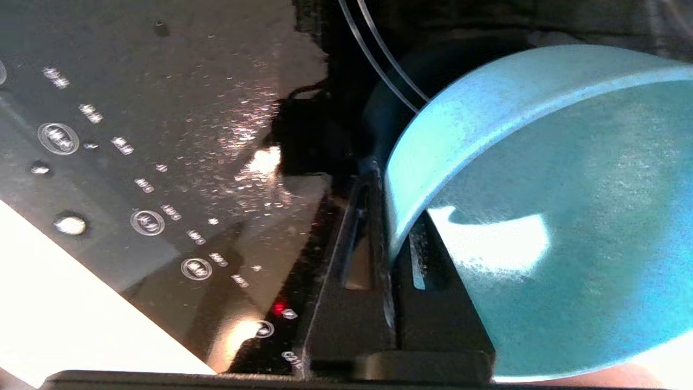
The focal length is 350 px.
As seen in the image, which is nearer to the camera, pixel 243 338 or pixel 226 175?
pixel 226 175

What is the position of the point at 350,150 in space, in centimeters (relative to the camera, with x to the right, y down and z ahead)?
(0.2, -2.0, 14.5)

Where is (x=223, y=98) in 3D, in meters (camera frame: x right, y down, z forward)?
(-0.046, -0.038, 0.132)

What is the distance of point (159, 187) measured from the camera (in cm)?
14.6

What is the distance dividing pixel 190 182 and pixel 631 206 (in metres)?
0.193

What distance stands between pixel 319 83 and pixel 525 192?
113 mm

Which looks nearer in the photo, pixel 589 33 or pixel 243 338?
pixel 589 33

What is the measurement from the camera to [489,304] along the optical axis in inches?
6.86

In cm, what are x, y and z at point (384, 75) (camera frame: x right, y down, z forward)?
(1.5, -4.7, 13.3)

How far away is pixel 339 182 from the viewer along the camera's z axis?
151mm

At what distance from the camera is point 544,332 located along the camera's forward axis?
0.541 ft

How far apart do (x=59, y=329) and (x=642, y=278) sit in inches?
11.04

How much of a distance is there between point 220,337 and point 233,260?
5.1cm

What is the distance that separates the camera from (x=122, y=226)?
0.502 feet

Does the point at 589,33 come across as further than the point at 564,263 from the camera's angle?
No

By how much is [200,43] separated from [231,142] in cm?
3.7

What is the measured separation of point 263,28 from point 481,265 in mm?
147

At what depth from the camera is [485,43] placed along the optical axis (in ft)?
0.427

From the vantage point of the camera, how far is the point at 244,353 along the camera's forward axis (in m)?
0.192

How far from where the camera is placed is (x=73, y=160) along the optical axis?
0.139m

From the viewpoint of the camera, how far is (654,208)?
0.494 ft
